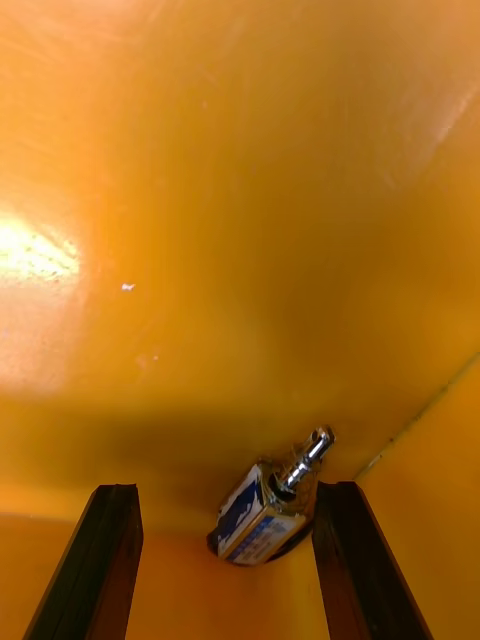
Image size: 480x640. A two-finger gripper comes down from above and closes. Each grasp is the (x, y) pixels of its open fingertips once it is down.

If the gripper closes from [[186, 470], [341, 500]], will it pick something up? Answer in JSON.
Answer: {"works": false, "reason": "blocked"}

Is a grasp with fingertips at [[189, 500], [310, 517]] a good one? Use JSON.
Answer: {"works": true}

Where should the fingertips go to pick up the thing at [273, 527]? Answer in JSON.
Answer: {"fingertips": [[186, 500], [312, 512]]}

